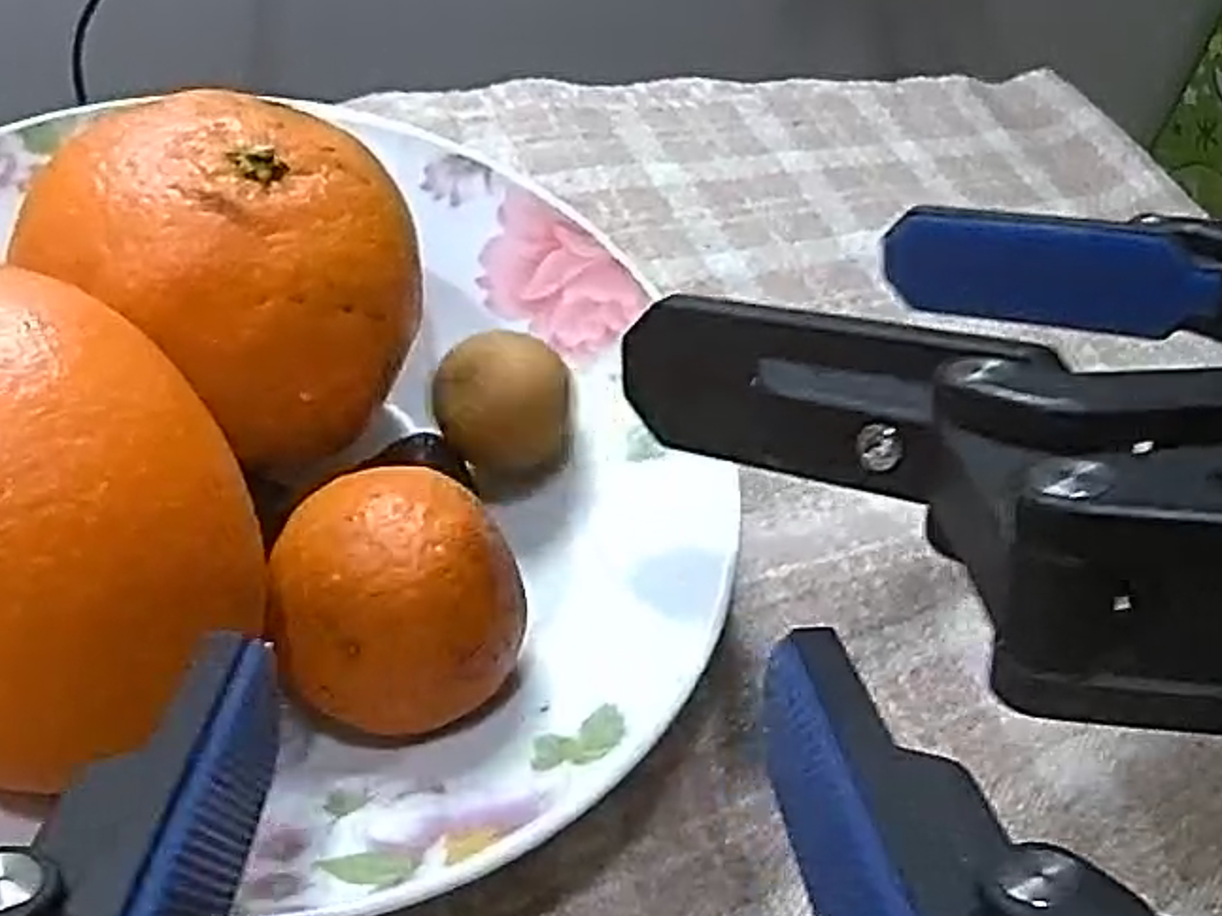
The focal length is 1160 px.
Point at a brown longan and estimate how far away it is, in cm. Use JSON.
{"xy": [503, 403], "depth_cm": 19.9}
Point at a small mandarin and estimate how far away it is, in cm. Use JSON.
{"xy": [399, 605], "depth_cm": 15.5}
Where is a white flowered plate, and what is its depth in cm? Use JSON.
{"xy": [660, 595], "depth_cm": 18.2}
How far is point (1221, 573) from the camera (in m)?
0.075
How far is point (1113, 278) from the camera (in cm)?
17.5
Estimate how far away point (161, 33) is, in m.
0.438
